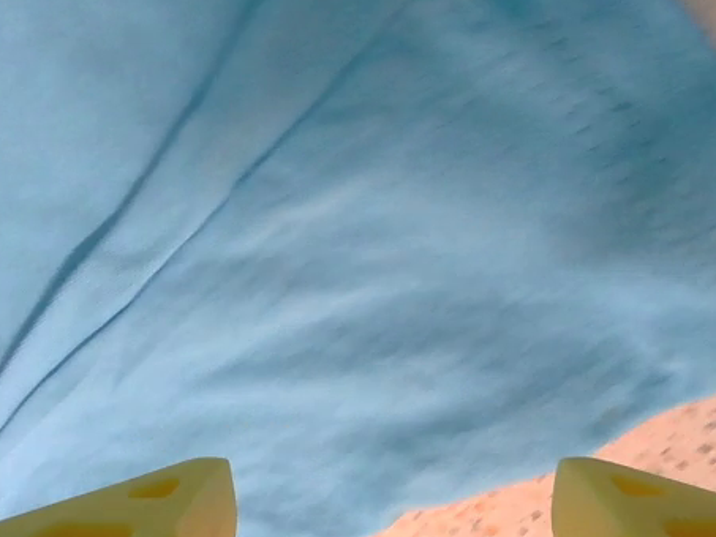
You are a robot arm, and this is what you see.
<question>How much should the end effector move right or left, up or down, and forward or back to get to the blue cloth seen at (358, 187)?</question>
<answer>left 0.7 cm, then up 3.0 cm, then forward 4.9 cm</answer>
